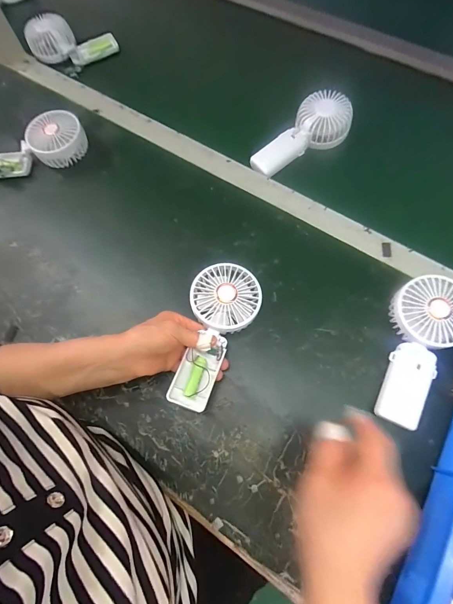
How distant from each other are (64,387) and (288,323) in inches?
11.09

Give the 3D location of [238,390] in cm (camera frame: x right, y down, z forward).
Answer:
(1.5, 11.0, 38.7)

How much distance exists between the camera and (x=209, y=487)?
350 mm

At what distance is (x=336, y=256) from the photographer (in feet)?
1.468

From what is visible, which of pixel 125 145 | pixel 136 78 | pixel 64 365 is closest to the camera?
pixel 64 365

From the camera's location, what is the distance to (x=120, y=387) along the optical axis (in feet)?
1.287

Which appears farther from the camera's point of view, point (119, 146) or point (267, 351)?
point (119, 146)

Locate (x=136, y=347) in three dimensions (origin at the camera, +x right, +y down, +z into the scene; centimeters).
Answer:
(-9.6, 4.9, 33.1)

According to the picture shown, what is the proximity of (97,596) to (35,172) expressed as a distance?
579 mm

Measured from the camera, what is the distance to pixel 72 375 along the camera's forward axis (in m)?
0.340

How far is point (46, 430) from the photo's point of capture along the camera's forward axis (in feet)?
0.863

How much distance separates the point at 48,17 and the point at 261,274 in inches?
27.11

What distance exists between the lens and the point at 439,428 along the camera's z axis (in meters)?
0.367

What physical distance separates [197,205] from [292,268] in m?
0.177

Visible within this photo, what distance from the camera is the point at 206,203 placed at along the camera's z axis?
48.0cm

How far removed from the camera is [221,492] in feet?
1.140

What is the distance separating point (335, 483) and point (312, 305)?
0.787 ft

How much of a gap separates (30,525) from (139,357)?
16.6 cm

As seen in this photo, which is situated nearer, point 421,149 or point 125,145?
point 125,145

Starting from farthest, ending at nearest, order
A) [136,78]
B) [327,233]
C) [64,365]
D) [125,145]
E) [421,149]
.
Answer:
[136,78], [421,149], [125,145], [327,233], [64,365]

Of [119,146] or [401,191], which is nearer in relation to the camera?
[119,146]

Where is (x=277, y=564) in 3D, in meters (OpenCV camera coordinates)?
(0.053, 0.275, 0.322)

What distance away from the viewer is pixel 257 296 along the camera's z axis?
0.386 m
